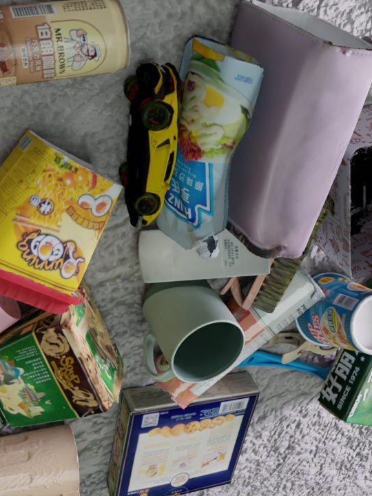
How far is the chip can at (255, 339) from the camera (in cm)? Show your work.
Opposite edges: (165, 391), (310, 276)
Actual size across the view ≈ 21.9 cm
Size in the image = √((310 - 165)² + (391 - 276)²) = 185 px
Focal length ≈ 630 px
Depth = focal length · actual size / size in the image = 630 · 21.9 / 185 = 74.6 cm
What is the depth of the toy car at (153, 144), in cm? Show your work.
Opposite edges: (153, 61), (144, 226)
Actual size across the view ≈ 14.9 cm
Size in the image = √((153 - 144)² + (226 - 61)²) = 165 px
Depth = focal length · actual size / size in the image = 630 · 14.9 / 165 = 56.9 cm
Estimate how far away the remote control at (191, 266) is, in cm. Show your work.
Opposite edges: (140, 268), (269, 260)
Actual size across the view ≈ 13.4 cm
Size in the image = √((269 - 140)² + (268 - 260)²) = 129 px
Depth = focal length · actual size / size in the image = 630 · 13.4 / 129 = 65.4 cm
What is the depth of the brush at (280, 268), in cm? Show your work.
Opposite edges: (220, 293), (330, 203)
Actual size across the view ≈ 15.5 cm
Size in the image = √((330 - 220)² + (293 - 203)²) = 142 px
Depth = focal length · actual size / size in the image = 630 · 15.5 / 142 = 68.8 cm
